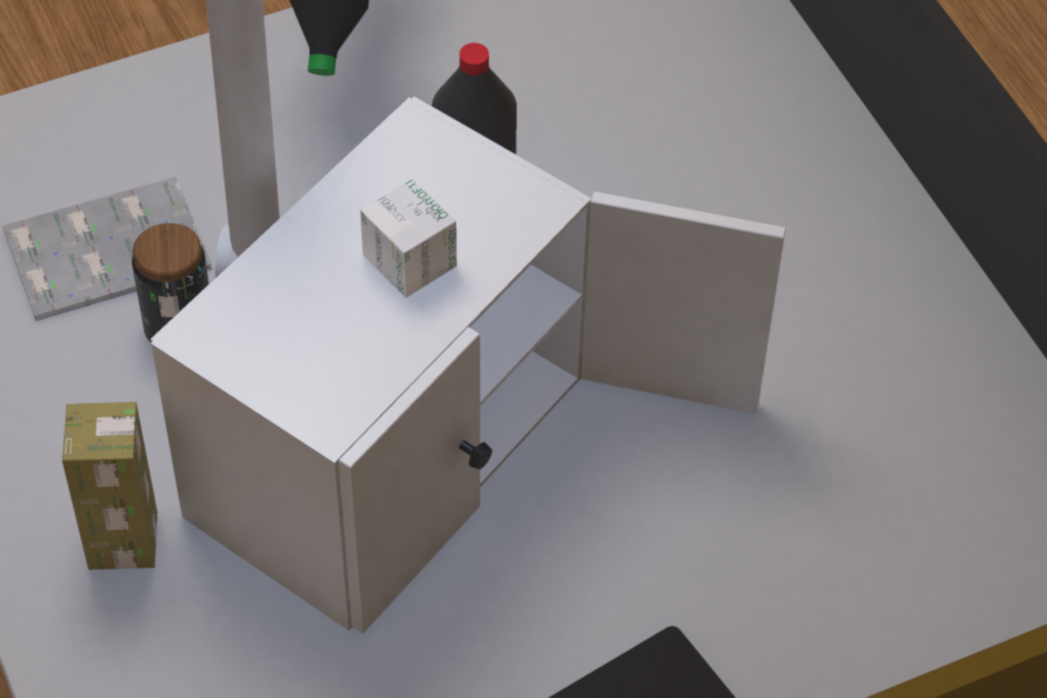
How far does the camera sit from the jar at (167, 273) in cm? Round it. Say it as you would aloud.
two hundred fifty-one centimetres

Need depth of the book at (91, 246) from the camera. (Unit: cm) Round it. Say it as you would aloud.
two hundred sixty-nine centimetres

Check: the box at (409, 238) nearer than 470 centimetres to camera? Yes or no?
yes

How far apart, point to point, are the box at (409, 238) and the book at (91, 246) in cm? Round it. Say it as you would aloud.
fifty-eight centimetres

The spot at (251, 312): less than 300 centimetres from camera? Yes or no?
yes

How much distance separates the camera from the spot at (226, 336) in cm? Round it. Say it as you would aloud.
two hundred twenty-six centimetres

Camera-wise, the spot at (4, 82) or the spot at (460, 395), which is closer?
the spot at (460, 395)

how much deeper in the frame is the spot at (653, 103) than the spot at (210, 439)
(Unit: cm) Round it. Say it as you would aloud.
fifty-three centimetres

